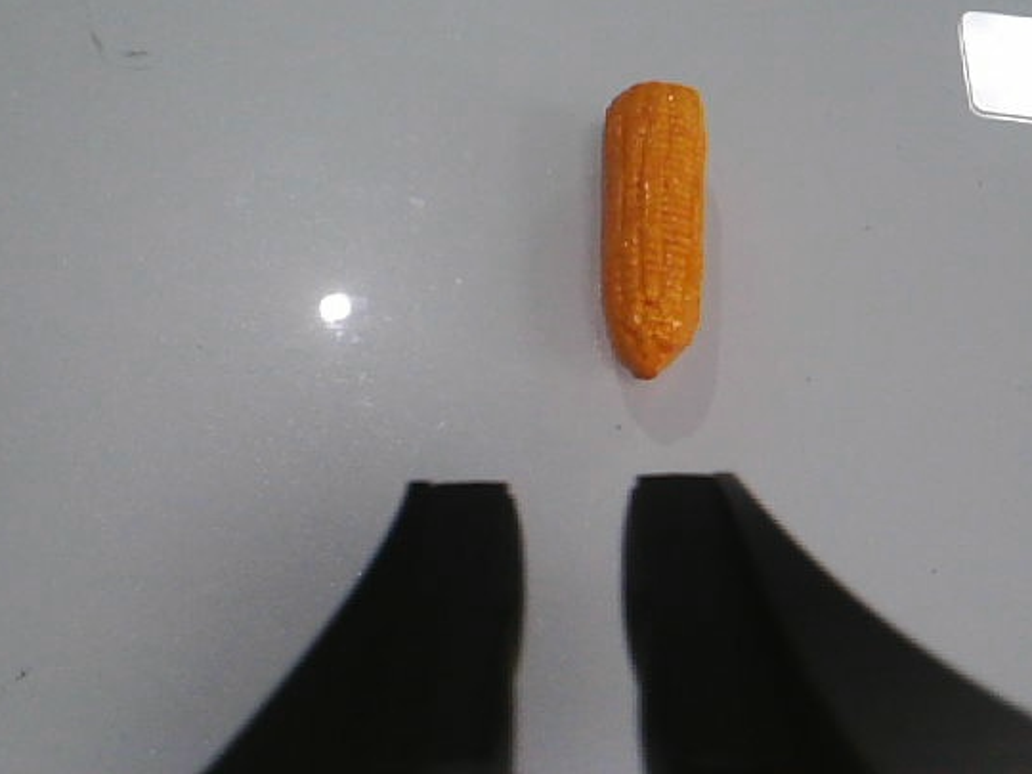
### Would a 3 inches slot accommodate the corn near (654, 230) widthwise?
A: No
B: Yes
B: Yes

